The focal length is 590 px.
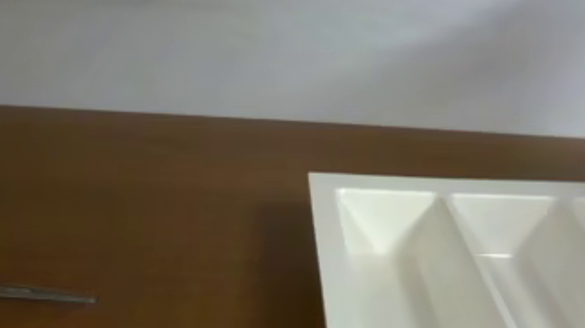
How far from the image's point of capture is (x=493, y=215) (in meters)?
0.40

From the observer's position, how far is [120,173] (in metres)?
0.51

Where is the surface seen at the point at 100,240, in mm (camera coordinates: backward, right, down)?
(-414, -139, 55)

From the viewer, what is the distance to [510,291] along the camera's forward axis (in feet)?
1.28

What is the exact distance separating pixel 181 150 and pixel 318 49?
0.569 feet

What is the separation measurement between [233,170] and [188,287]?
6.60 inches

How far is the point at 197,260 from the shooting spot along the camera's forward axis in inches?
15.80

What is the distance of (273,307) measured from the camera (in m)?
0.36

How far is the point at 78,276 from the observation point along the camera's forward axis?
377 mm

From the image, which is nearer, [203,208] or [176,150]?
[203,208]

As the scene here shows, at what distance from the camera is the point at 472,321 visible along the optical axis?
31.8 cm

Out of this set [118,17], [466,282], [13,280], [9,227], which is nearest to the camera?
[466,282]

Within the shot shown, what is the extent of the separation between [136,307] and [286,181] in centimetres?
19.7

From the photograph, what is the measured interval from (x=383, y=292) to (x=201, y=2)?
1.145ft

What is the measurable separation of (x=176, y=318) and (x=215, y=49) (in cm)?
33.0

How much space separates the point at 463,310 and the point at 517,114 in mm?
355

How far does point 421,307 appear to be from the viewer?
0.37 m

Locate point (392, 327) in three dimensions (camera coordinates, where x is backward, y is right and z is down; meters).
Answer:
(-0.353, 0.060, 0.099)

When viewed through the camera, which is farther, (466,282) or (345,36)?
(345,36)

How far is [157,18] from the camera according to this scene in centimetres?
58.8

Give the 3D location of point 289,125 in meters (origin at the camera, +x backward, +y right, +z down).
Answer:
(-0.620, -0.004, -0.040)

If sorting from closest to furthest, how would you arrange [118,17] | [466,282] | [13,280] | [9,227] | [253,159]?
[466,282] → [13,280] → [9,227] → [253,159] → [118,17]

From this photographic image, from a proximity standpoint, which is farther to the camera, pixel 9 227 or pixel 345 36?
pixel 345 36
